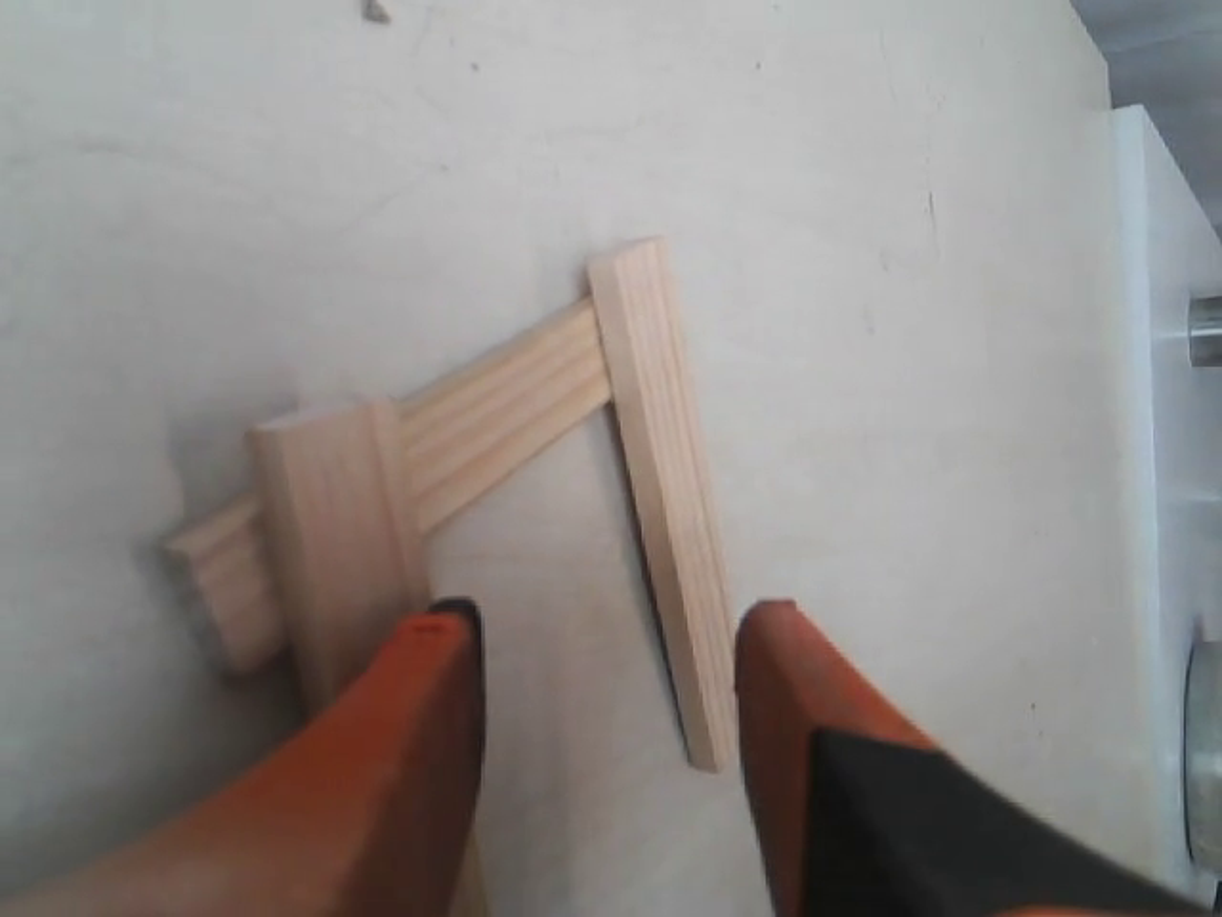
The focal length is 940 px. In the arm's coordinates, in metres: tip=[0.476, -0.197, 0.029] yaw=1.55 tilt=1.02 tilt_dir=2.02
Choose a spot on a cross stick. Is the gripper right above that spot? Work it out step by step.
Cross stick: pixel (501, 411)
Where the gripper would land: (401, 632)
Error right in the image ≈ 0.018 m
Error up in the image ≈ 0.034 m
Image right, in the arm's axes = (cos(yaw), sin(yaw)) = (cos(1.55), sin(1.55)) = (0.021, 1.000)
Image up, in the arm's axes = (-sin(yaw), cos(yaw)) = (-1.000, 0.021)
Move = error right × image right + error up × image up = 0.018 × (0.021, 1.000) + 0.034 × (-1.000, 0.021) = (-0.034, 0.019) m
New position = tip + move = (0.476, -0.197) + (-0.034, 0.019) = (0.442, -0.178) m
Length of the move = √((-0.034)² + 0.019²) = 0.039 m
Lined up (within 0.02 m)? 0.039 ≥ 0.02, so no
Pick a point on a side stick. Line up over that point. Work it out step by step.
Side stick: pixel (669, 497)
Where the gripper would land: (401, 632)
Error right in the image ≈ 0.061 m
Error up in the image ≈ 0.018 m
Image right, in the arm's axes = (cos(yaw), sin(yaw)) = (cos(1.55), sin(1.55)) = (0.021, 1.000)
Image up, in the arm's axes = (-sin(yaw), cos(yaw)) = (-1.000, 0.021)
Move = error right × image right + error up × image up = 0.061 × (0.021, 1.000) + 0.018 × (-1.000, 0.021) = (-0.017, 0.061) m
New position = tip + move = (0.476, -0.197) + (-0.017, 0.061) = (0.459, -0.136) m
Length of the move = √((-0.017)² + 0.061²) = 0.063 m
Lined up before moving (within 0.02 m)? 0.063 ≥ 0.02, so no
